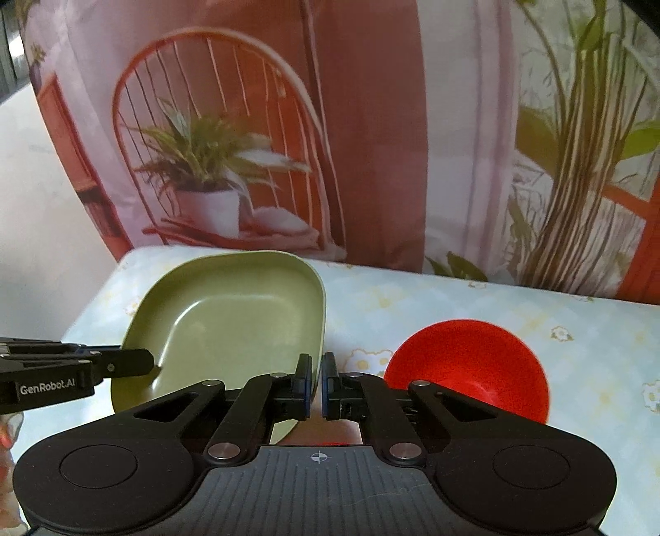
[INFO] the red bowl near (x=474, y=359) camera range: 21 cm
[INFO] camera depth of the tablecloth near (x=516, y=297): 28 cm
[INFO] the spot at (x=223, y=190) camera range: 43 cm
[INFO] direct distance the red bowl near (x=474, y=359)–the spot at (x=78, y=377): 26 cm
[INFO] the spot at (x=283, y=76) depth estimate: 28 cm
